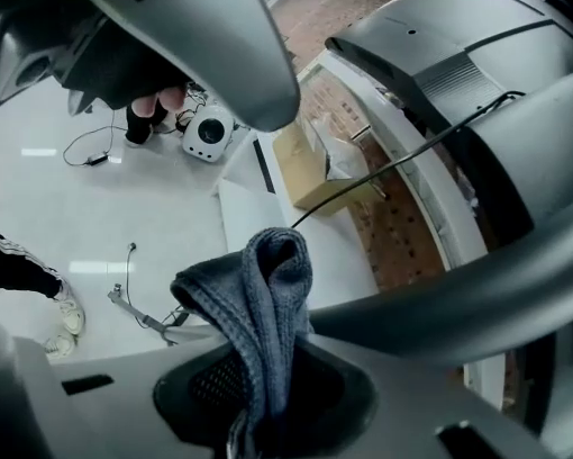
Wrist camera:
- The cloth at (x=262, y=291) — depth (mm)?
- 79mm.
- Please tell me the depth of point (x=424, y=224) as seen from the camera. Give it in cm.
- 81.4cm.
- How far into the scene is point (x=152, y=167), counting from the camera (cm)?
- 87.3cm.
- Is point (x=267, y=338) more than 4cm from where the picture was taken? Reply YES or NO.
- YES.
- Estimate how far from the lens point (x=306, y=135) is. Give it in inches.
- 21.8in.
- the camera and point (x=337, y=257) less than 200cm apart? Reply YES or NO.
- YES.
